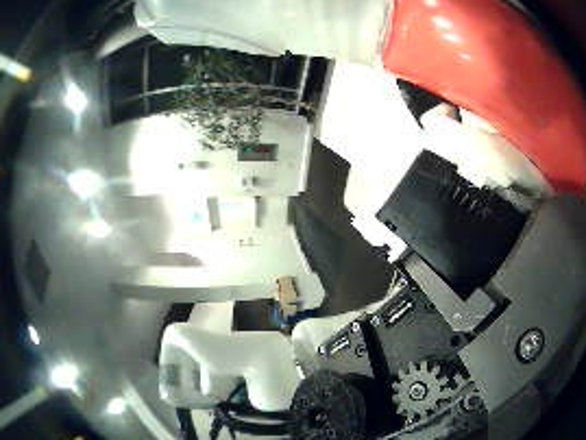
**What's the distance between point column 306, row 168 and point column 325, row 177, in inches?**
Roughly 35.5in.

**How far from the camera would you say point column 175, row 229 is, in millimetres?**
That's 3457mm.

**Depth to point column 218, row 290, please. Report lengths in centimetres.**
It's roughly 279.9cm from the lens.

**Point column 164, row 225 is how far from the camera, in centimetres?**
That's 333.8cm.

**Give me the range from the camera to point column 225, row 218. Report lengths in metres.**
It's 3.725m away.

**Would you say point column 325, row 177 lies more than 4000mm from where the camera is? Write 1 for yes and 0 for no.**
0

